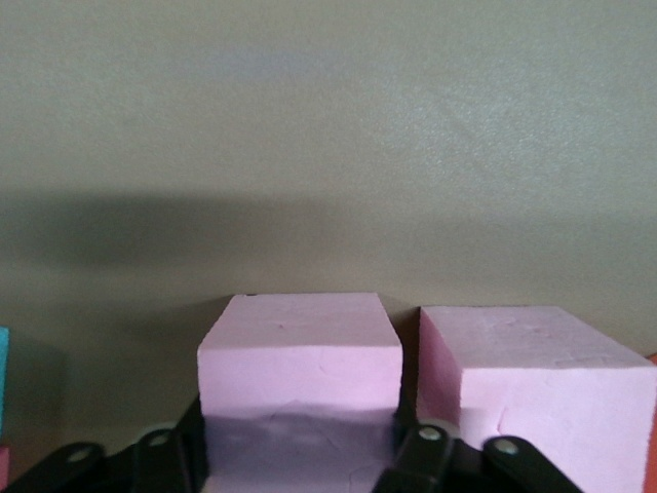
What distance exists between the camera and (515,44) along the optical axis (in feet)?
0.515

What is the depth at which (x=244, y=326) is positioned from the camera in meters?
0.138

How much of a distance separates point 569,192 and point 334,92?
0.108m

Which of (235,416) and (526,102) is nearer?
(235,416)

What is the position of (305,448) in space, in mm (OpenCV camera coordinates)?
(-8, 64, 126)

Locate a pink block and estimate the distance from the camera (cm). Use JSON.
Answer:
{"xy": [299, 350], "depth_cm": 12.0}

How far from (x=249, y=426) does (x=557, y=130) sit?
164 mm

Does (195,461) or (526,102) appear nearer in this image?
(195,461)

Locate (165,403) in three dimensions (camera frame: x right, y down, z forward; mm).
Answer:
(-77, 72, 184)

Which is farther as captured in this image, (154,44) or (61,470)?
(154,44)

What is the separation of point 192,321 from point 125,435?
67 millimetres

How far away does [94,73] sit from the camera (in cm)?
15.8

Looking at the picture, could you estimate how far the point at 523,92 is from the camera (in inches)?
6.32

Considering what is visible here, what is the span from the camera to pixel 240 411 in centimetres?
12.3

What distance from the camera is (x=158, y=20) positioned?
154mm

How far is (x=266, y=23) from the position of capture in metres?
0.155

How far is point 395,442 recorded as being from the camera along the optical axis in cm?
12.6

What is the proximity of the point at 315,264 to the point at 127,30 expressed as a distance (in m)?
0.120
